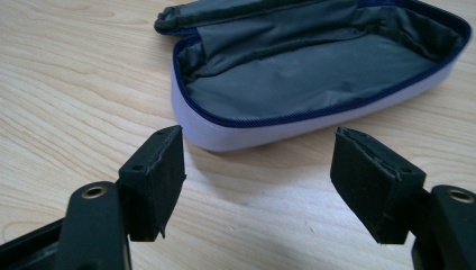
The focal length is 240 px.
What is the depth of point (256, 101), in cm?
20.1
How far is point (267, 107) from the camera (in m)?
0.197
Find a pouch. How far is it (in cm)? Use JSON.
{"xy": [287, 66], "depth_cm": 22.2}
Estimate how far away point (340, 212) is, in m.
0.150
